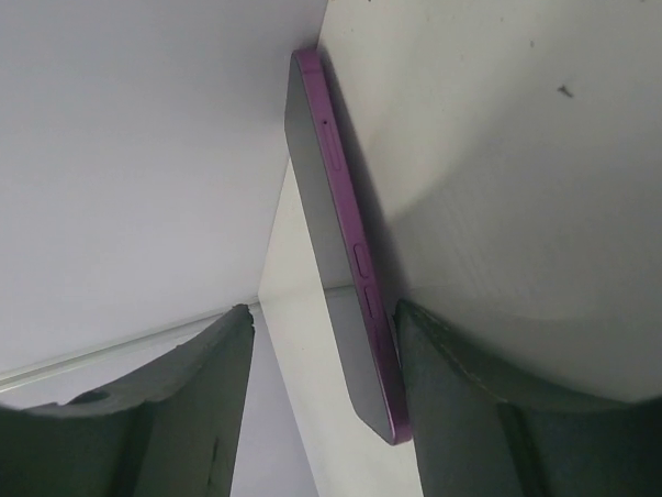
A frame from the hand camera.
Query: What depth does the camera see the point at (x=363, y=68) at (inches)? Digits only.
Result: 5.1
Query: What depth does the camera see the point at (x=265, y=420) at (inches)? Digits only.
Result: 30.4
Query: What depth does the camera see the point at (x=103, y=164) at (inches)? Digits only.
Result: 7.7
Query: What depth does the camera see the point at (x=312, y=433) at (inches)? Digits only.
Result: 22.8
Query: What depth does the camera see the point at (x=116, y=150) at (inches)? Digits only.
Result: 7.5
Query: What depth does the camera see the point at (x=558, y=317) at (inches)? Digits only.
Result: 3.2
